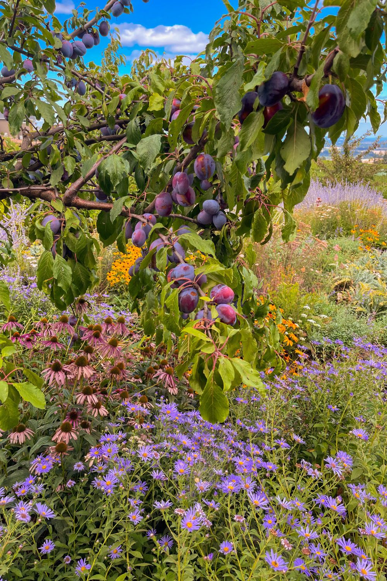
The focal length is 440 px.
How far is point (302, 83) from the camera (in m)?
0.461
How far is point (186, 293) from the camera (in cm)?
59.0
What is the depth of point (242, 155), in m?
0.495
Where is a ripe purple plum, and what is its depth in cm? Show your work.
Pixel: (329, 106)
Endpoints: (322, 128), (336, 85)
Size in pixels = sqrt((336 - 322)^2 + (128 - 85)^2) = 45 px
Actual size: about 4.6 cm
Depth = focal length * actual size / size in pixels = 440 * 4.6 / 45 = 45.0 cm
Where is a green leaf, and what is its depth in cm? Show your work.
Pixel: (228, 90)
Endpoints: (225, 126), (238, 56)
Size in pixels = sqrt((238 - 225)^2 + (126 - 56)^2) = 71 px
Actual size: about 8.0 cm
Depth = focal length * actual size / size in pixels = 440 * 8.0 / 71 = 49.6 cm
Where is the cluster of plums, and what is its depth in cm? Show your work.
Pixel: (281, 89)
Endpoints: (242, 96), (345, 105)
Size in pixels = sqrt((345 - 242)^2 + (105 - 96)^2) = 103 px
Actual size: about 10.7 cm
Depth = focal length * actual size / size in pixels = 440 * 10.7 / 103 = 45.7 cm
